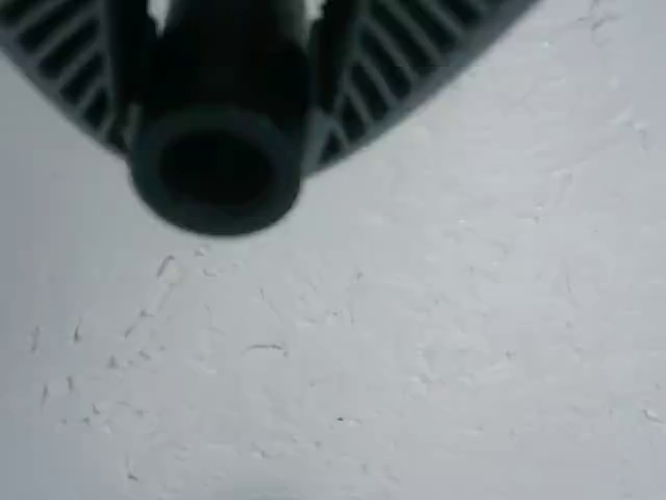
The real-world distance between the surface at 526,379 and the surface at 312,483 is approximately ten centimetres.
The z-distance from the camera to the surface at 526,379 is twenty centimetres.
The surface at 312,483 has a depth from the camera of twenty centimetres.
